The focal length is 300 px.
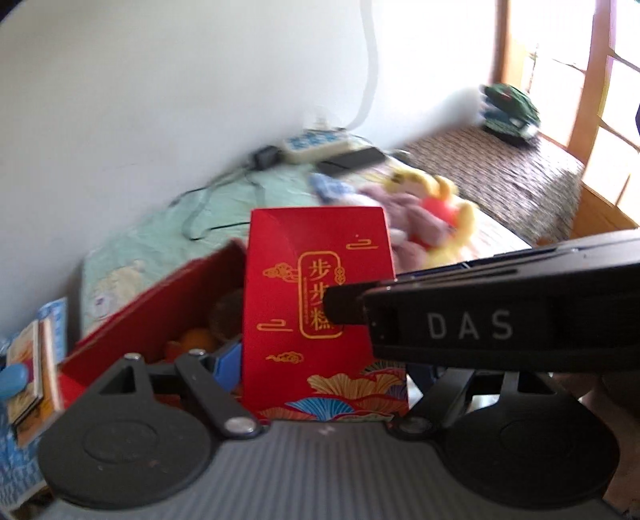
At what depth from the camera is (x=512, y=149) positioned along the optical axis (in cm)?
94.8

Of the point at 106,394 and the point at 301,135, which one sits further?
the point at 301,135

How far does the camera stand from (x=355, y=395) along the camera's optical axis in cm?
12.3

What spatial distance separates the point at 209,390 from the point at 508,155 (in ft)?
3.910

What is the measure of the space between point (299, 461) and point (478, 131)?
133.3 cm

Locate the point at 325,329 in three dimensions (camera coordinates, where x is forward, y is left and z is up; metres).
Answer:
(0.131, 0.002, -0.029)

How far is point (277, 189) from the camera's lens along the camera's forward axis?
626 millimetres

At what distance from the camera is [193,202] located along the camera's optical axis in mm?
631

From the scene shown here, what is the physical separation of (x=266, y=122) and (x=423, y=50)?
1.975 feet

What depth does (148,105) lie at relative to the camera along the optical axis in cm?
47.3

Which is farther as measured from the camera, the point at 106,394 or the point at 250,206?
the point at 250,206

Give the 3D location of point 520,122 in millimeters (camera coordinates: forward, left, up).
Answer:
(896, -752, 564)

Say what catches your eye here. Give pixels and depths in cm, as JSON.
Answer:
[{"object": "patterned bench", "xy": [499, 176], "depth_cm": 82.8}, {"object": "small red box", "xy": [320, 303], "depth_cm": 13.5}, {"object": "large open red box", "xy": [159, 303], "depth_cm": 30.5}]

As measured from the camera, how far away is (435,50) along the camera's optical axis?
0.789 meters

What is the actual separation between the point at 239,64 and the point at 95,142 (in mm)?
362

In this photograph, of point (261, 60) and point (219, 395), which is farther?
point (261, 60)

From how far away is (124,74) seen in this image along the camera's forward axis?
1.300 feet

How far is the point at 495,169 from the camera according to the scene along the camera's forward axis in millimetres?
857
